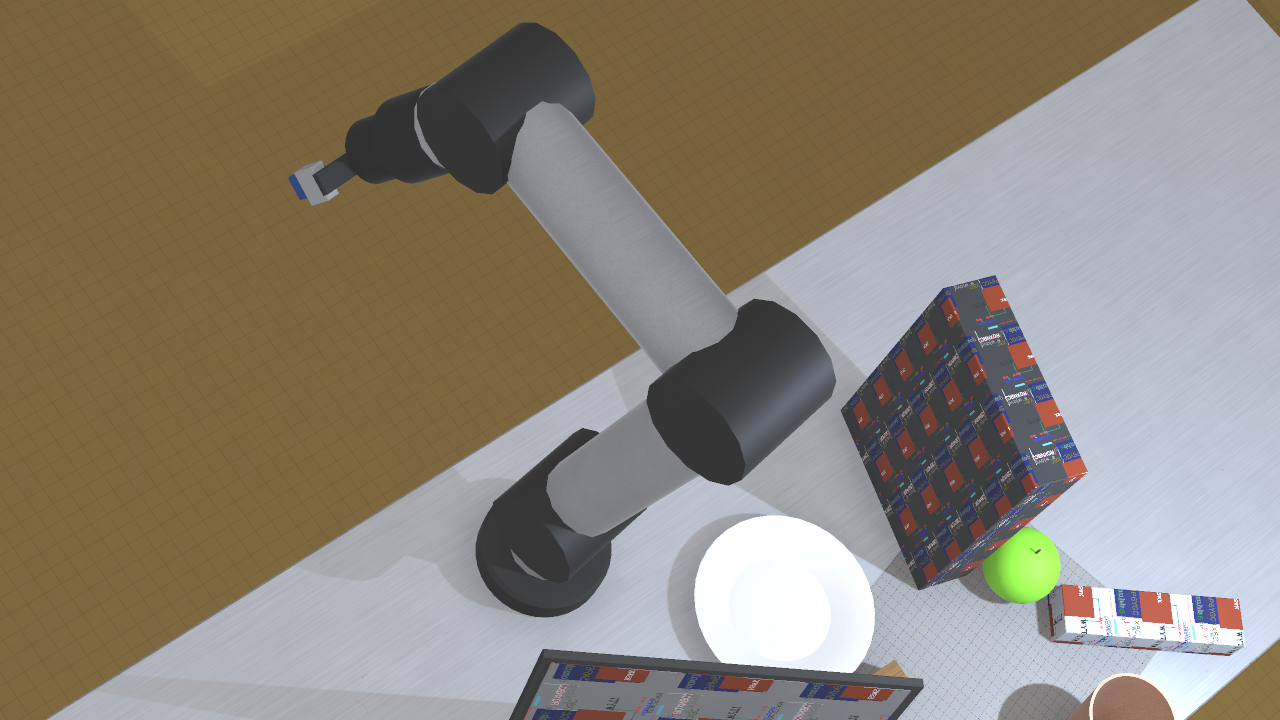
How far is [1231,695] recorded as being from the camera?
295.6 cm

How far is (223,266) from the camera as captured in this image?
284.1 cm

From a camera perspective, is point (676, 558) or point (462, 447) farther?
point (462, 447)

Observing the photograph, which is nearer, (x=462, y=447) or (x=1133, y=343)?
(x=1133, y=343)

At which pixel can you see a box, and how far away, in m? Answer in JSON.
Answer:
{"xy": [961, 434], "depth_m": 1.944}

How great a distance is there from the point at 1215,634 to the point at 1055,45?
1494 mm

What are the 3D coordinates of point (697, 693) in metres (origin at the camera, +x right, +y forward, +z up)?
(0.050, 1.804, -0.289)

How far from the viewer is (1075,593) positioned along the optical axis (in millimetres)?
2098

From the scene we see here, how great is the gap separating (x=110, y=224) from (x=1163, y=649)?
1512 mm

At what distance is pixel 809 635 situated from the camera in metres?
2.039

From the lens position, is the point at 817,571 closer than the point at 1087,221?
Yes

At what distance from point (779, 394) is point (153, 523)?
136.7cm

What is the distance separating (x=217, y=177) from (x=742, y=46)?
84.7cm

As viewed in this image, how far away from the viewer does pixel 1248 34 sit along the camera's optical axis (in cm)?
252.9

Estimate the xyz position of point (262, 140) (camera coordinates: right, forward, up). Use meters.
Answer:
(-0.533, 2.939, 0.310)

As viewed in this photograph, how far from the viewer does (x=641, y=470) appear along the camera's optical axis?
5.466ft

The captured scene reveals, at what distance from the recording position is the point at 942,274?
7.434 feet

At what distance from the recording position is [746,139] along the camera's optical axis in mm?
3150
